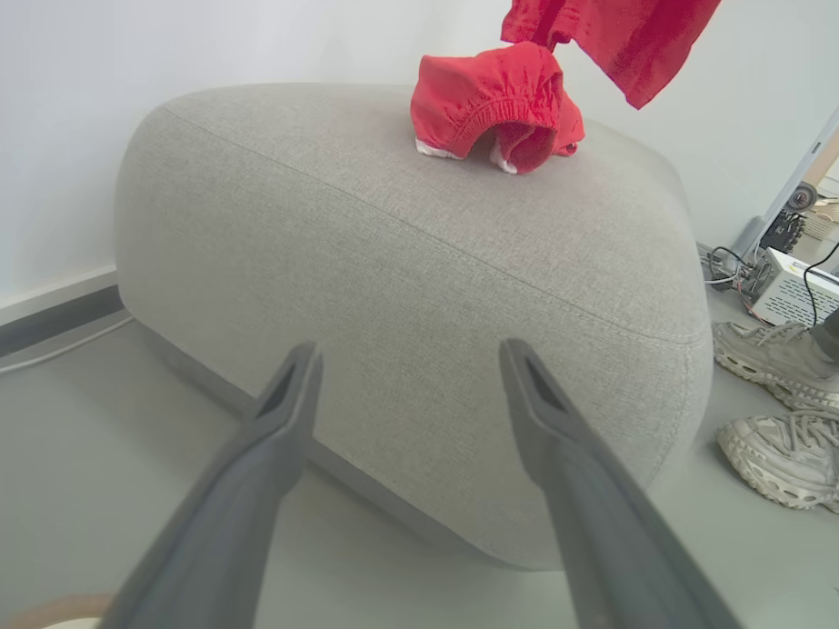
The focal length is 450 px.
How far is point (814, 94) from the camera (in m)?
1.131
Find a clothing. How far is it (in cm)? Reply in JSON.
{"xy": [495, 103], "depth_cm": 32.4}
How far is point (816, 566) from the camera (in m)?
0.601
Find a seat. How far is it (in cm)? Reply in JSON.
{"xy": [400, 248], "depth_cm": 31.9}
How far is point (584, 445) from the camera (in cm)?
7.5
